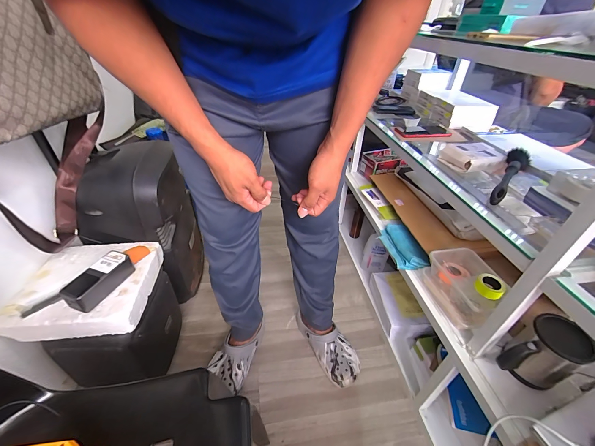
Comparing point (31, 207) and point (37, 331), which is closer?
point (37, 331)

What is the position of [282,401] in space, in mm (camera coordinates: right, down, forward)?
(-40, 489, 738)

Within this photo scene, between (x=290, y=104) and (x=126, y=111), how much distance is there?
1.026 metres

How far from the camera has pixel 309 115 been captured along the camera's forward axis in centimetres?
46.6

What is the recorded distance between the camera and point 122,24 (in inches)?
12.28

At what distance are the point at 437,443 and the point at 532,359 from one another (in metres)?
0.308

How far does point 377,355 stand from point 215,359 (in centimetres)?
49.4

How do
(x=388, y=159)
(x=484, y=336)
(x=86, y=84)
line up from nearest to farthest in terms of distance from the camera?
(x=484, y=336) → (x=86, y=84) → (x=388, y=159)

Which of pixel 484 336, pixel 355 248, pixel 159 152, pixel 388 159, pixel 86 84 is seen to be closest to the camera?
pixel 484 336

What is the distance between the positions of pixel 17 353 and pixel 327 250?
2.451ft

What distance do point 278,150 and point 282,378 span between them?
63.8 centimetres

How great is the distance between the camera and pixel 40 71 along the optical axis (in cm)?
49.9

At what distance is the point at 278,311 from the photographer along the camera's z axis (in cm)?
100.6

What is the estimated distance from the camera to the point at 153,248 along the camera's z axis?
690mm

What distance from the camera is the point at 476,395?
502 mm

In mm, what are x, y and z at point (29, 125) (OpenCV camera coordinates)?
(-481, -176, 484)

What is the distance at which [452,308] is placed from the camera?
596 mm

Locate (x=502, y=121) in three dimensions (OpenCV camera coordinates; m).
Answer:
(0.825, -0.409, 1.084)

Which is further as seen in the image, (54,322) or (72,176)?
(72,176)

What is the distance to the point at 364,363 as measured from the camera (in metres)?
0.839

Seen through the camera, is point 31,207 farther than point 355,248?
No

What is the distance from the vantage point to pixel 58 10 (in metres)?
0.283

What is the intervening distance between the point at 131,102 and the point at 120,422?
121.2 cm
